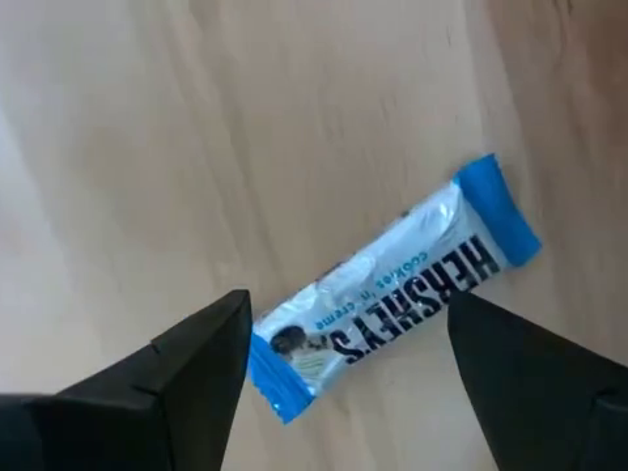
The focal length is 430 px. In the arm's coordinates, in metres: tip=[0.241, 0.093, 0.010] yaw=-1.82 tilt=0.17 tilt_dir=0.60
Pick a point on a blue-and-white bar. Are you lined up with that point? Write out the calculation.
Blue-and-white bar: at (394, 287)
Where the gripper would land: (357, 296)
Error right in the image ≈ 0.010 m
Error up in the image ≈ 0.004 m
Image right, in the arm's axes = (cos(yaw), sin(yaw)) = (cos(-1.82), sin(-1.82)) = (-0.247, -0.969)
Image up, in the arm's axes = (-sin(yaw), cos(yaw)) = (0.969, -0.247)
Move = error right × image right + error up × image up = 0.010 × (-0.247, -0.969) + 0.004 × (0.969, -0.247) = (0.001, -0.011) m
Goal = tip + move = (0.241, 0.093) + (0.001, -0.011) = (0.242, 0.082) m
Distance to move = √(0.001² + (-0.011)²) = 0.011 m
Lined up (within 0.02 m)? 0.011 < 0.02, so yes
